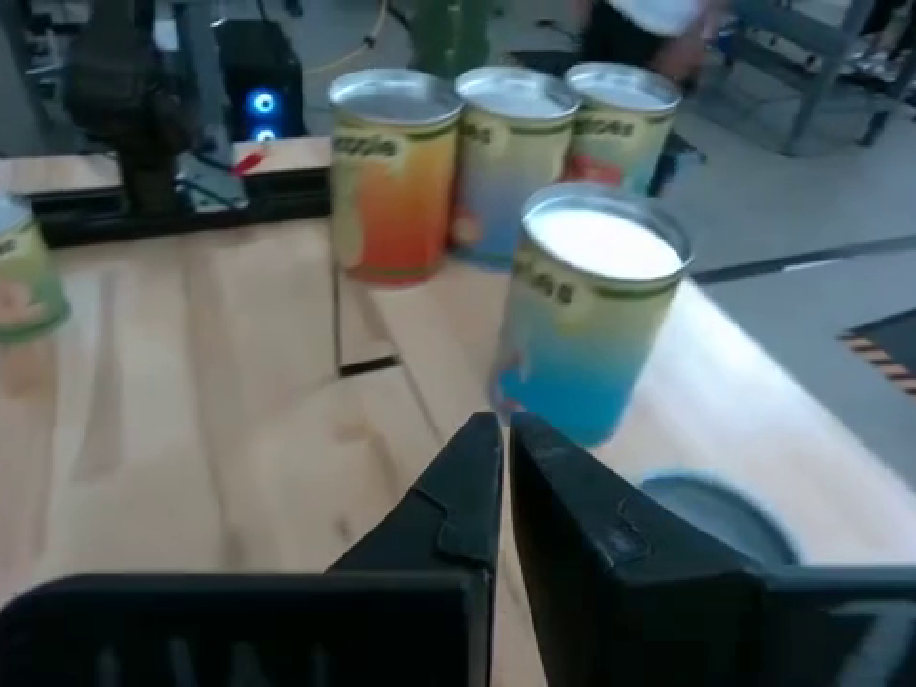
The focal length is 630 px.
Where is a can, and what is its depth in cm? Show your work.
Pixel: (394, 104)
Opposite edges: (395, 69), (395, 283)
Apparent span = 283 - 69 = 214 px
True span ≈ 11.2 cm
Distance from the camera = focal length · true span / apparent span = 630 · 11.2 / 214 = 33.0 cm
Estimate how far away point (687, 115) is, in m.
3.121
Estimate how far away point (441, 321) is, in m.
0.339
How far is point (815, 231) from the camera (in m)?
2.372
